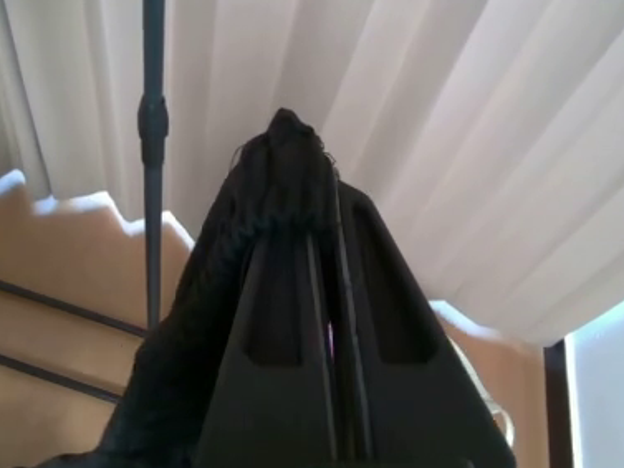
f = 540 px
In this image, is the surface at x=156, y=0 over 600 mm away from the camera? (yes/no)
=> No
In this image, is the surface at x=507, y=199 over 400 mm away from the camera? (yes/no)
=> Yes
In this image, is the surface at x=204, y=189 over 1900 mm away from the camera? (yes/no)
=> No
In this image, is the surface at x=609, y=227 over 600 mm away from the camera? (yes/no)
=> Yes
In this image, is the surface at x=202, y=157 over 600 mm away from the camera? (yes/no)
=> Yes
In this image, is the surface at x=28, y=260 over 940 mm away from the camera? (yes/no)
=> Yes
